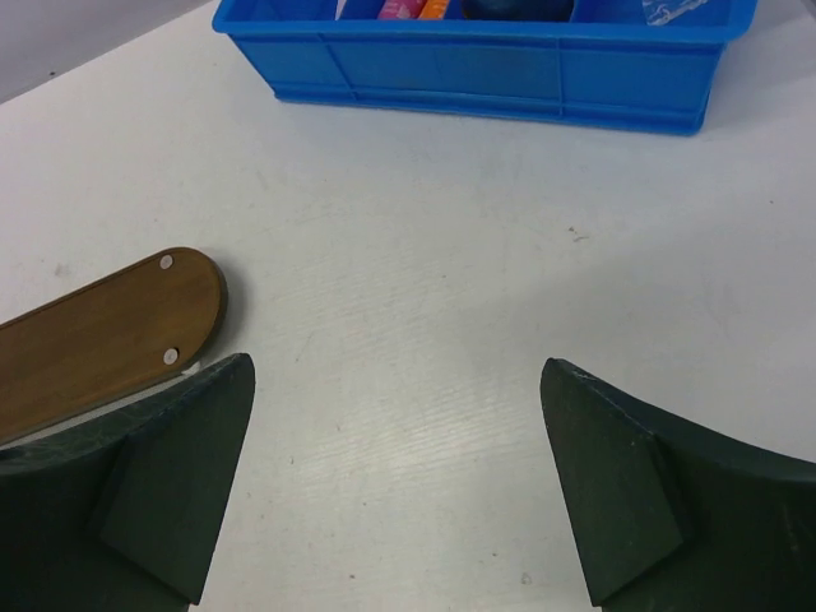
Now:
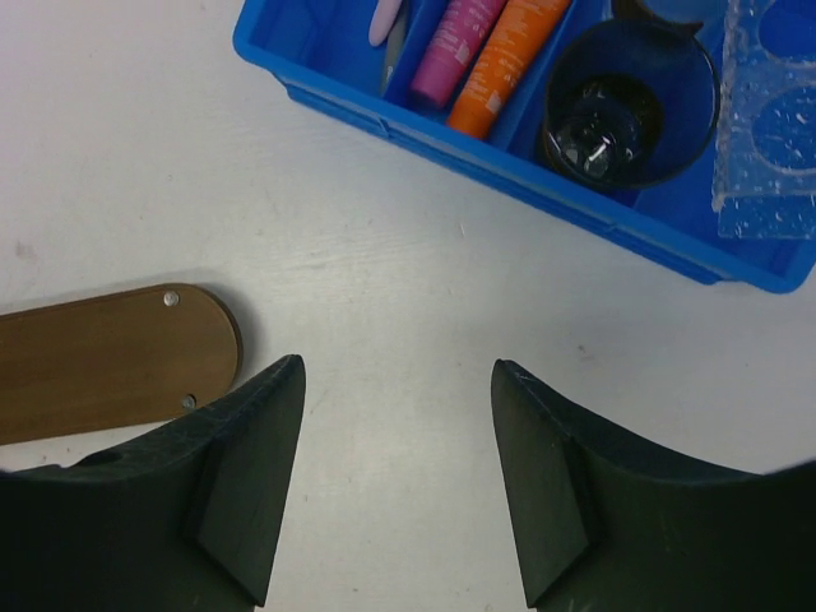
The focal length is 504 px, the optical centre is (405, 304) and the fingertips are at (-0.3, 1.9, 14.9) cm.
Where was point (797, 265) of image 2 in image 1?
[736, 8]
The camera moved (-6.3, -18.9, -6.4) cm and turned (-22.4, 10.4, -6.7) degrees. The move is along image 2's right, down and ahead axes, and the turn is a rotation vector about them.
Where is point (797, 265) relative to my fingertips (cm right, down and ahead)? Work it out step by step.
Match in image 1: (736, 8)
Lens distortion: small
Without the rotation = (736, 8) rotated by (22.4, -10.4, 6.7) degrees = (758, -233)
Shift in y = -233 - 265 = -498 px
Pixels from centre = -233 - 304 = -537 px
Depth = (focal length * move down - pixels from centre * move ahead) / shift = (504 * (-18.9) - (-537) * (-6.4)) / (-498) = (-9525.6 - 3436.8) / (-498) = -12962.4 / (-498) = 26.0 cm
Right of the camera ≈ 20.5 cm
Down from the camera ≈ -2.0 cm
From the fingertips = (right, down, depth) - fingertips = (20.5, -2.0, 26.0) - (-0.3, 1.9, 14.9) = (20.8, -3.9, 11.1) cm
Is that point where the fingertips would close? no
